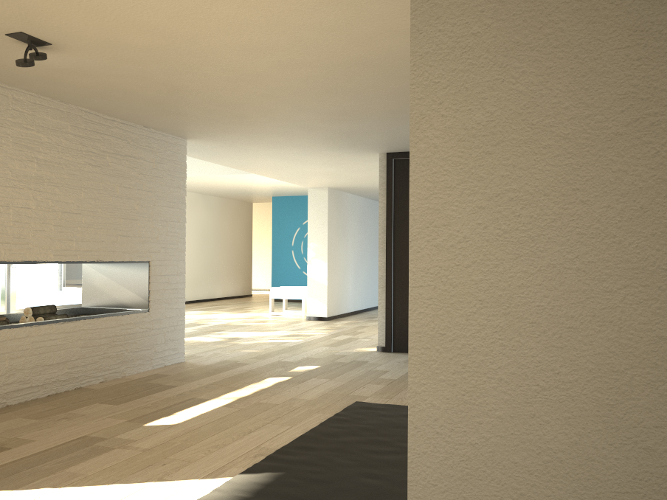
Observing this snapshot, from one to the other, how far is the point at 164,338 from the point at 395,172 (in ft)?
8.86

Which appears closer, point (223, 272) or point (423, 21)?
point (423, 21)

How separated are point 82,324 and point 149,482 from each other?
2191 millimetres

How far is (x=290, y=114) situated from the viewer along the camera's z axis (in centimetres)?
473

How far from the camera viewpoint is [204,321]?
9359 mm

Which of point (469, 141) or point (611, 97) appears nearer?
point (611, 97)

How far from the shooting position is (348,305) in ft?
34.1

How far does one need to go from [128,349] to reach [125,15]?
291 cm

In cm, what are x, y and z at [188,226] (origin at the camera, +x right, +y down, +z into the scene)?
(-285, -47, 1281)

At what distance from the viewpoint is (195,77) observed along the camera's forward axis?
12.4 feet

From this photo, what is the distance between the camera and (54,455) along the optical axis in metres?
2.99

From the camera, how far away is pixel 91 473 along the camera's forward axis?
2.75 metres

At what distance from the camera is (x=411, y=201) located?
4.34 feet

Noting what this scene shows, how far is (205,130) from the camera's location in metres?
5.32

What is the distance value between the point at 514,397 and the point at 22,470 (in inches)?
92.8

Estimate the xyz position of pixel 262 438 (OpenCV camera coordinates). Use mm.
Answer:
(-361, 956, 3313)

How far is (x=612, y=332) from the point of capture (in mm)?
1187

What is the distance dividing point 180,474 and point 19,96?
2.63 m

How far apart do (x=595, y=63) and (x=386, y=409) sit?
3014 millimetres

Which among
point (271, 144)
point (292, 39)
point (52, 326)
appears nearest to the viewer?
point (292, 39)

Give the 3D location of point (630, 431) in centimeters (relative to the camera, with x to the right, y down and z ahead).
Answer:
(53, 32, 117)

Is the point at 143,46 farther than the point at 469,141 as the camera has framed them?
Yes

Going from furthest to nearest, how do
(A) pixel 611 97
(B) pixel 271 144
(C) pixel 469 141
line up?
(B) pixel 271 144, (C) pixel 469 141, (A) pixel 611 97
